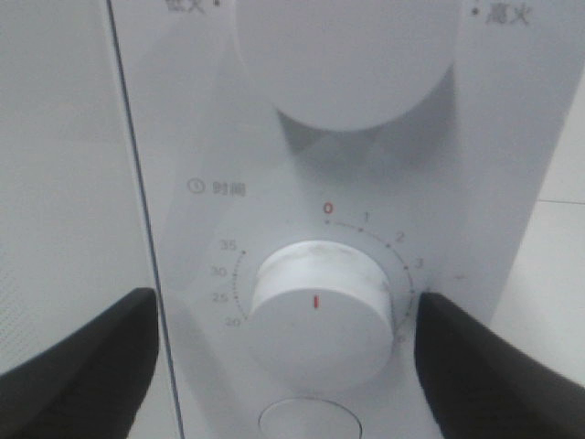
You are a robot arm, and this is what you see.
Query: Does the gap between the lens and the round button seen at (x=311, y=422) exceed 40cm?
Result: No
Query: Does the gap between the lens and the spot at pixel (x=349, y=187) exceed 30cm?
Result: No
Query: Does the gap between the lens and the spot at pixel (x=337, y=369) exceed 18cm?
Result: No
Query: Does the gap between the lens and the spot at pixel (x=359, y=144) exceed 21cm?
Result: No
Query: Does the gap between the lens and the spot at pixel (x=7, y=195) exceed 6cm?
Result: Yes
